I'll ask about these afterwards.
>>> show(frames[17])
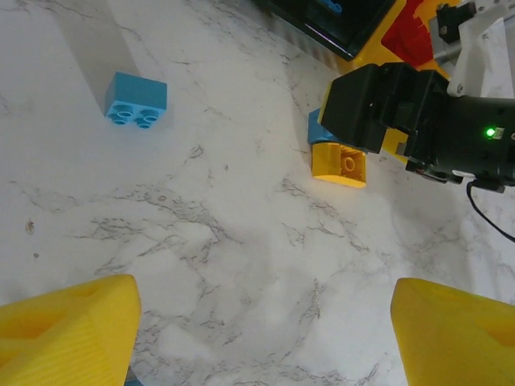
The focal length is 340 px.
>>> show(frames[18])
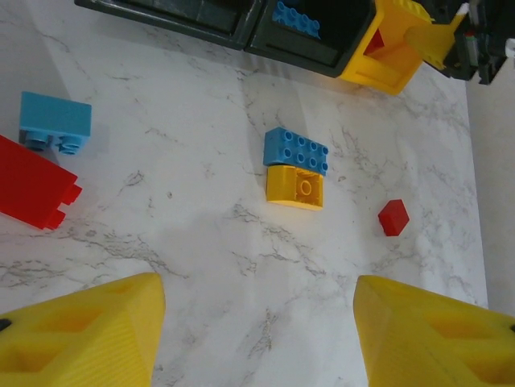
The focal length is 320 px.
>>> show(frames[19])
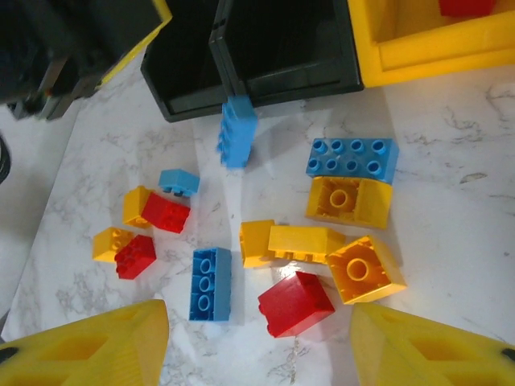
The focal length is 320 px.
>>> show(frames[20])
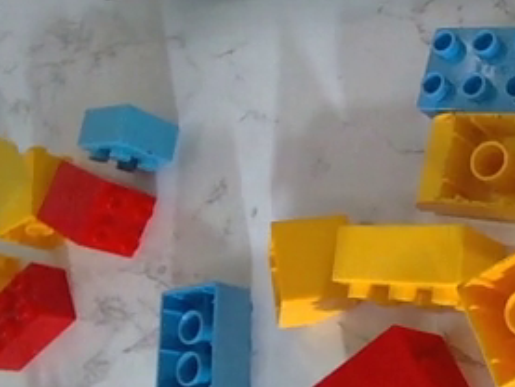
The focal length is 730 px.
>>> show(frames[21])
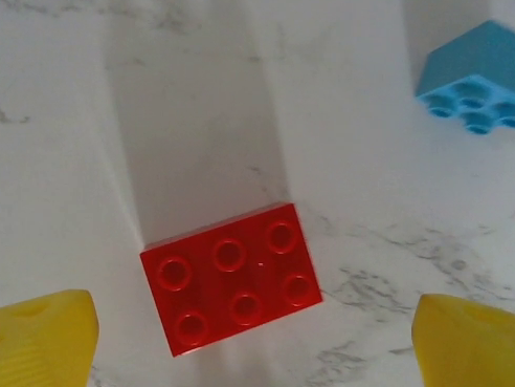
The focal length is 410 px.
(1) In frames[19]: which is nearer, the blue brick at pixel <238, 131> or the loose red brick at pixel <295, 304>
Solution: loose red brick
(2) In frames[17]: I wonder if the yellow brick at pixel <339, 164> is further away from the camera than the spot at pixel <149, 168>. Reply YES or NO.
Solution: YES.
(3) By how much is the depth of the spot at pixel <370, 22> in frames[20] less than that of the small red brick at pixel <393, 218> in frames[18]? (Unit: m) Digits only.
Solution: 0.073
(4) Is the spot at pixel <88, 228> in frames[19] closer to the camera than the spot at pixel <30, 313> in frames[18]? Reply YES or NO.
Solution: NO.
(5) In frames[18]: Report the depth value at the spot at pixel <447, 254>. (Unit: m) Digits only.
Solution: 0.493
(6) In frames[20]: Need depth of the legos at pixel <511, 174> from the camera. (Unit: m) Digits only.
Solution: 0.223
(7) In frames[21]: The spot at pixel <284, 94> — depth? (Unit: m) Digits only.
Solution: 0.143
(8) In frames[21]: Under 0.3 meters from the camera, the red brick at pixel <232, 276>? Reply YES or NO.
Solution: YES.
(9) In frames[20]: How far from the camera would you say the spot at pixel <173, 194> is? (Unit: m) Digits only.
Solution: 0.359
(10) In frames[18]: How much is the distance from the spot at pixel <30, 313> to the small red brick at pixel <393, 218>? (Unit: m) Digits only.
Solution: 0.378
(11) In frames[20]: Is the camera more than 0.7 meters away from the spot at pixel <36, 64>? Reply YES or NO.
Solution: NO.
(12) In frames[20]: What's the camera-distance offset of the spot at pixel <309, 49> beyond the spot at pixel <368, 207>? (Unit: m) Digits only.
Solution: 0.045
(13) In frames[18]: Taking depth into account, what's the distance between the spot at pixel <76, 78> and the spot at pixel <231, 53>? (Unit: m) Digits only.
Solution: 0.133
